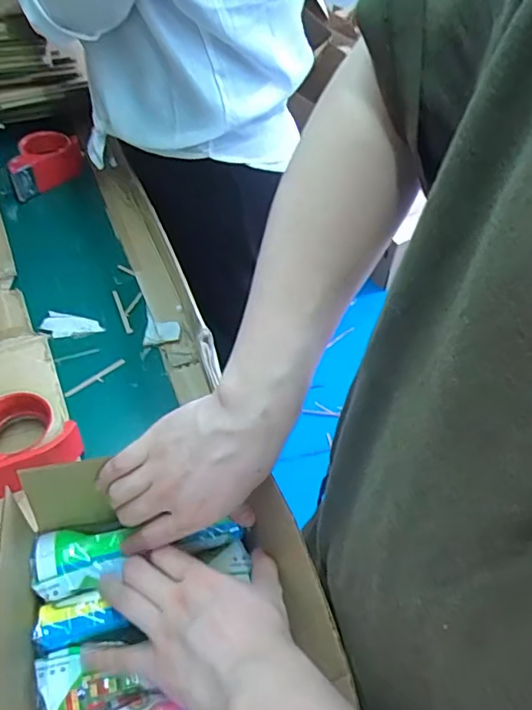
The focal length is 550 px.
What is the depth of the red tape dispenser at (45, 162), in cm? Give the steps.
Edges: (9, 176), (79, 143)
Physical size ≈ 13.1 cm
Apparent size = sqrt((79 - 9)^2 + (176 - 143)^2) = 77 px
Depth = focal length * physical size / apparent size = 550 * 13.1 / 77 = 93.6 cm
